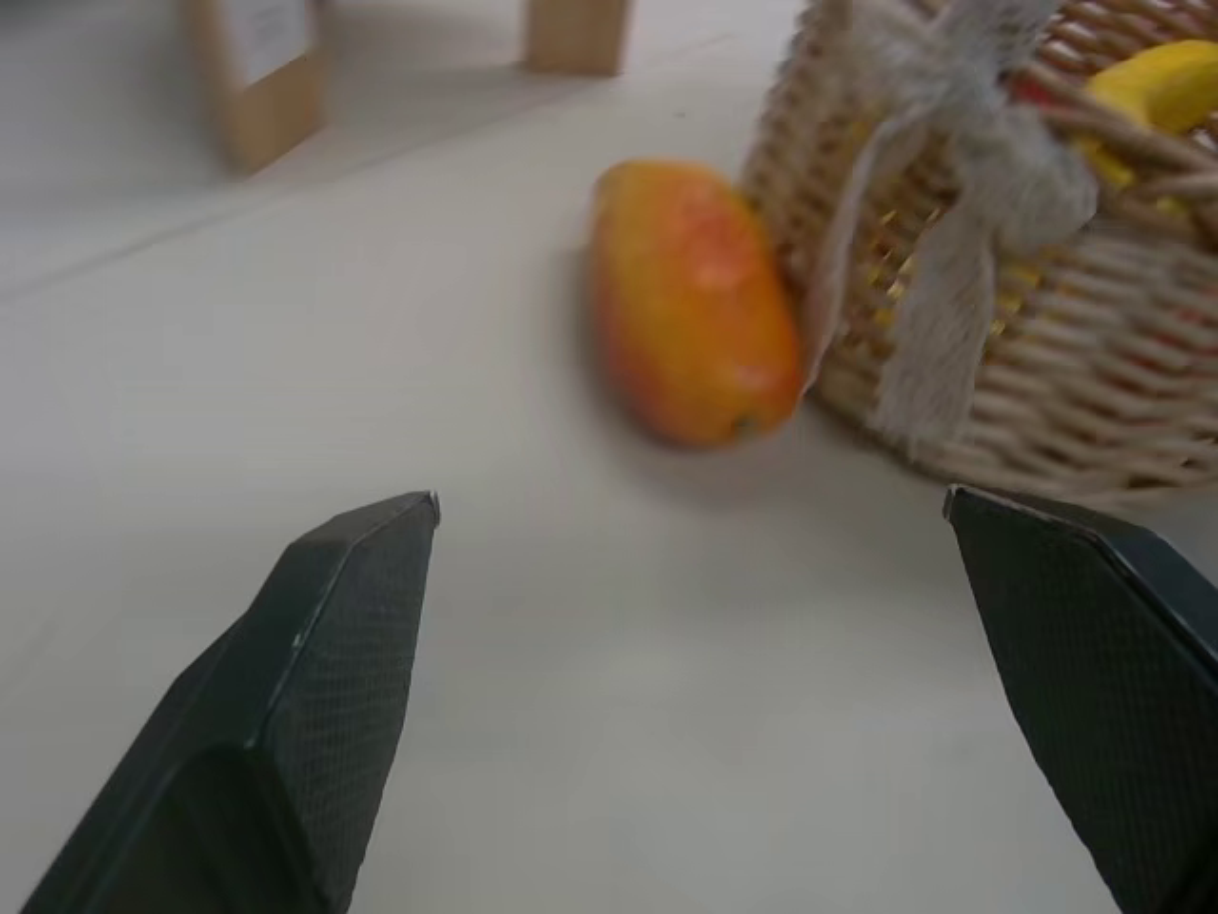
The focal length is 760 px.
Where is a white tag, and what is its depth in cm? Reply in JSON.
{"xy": [269, 33], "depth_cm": 25.1}
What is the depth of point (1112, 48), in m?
0.28
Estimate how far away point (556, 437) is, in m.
0.21
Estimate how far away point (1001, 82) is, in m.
0.15
